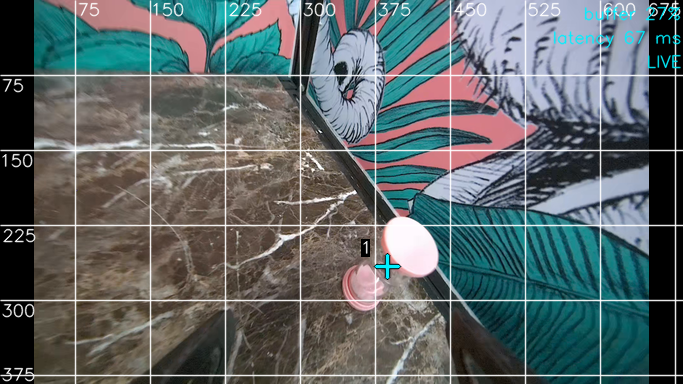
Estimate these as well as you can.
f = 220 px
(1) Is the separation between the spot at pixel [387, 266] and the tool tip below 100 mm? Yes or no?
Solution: yes
